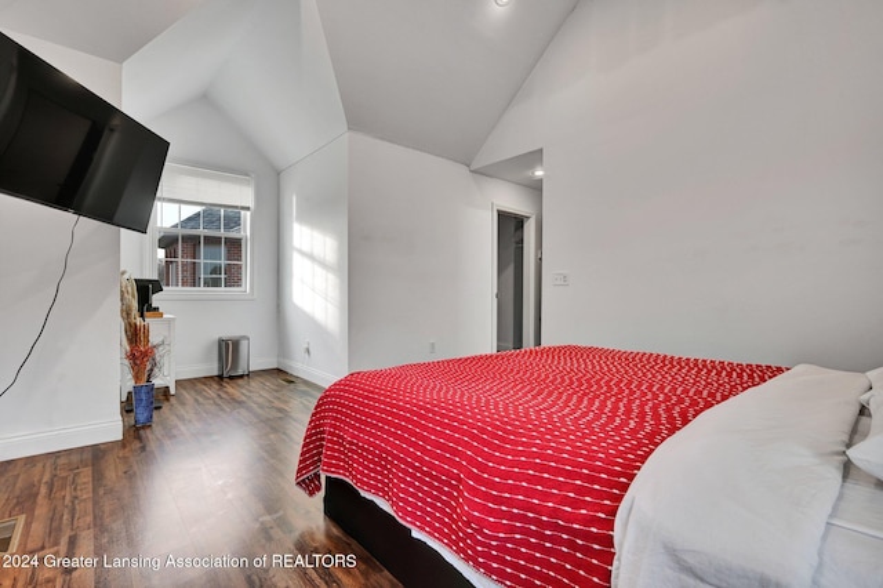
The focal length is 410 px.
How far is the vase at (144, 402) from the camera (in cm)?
296.1
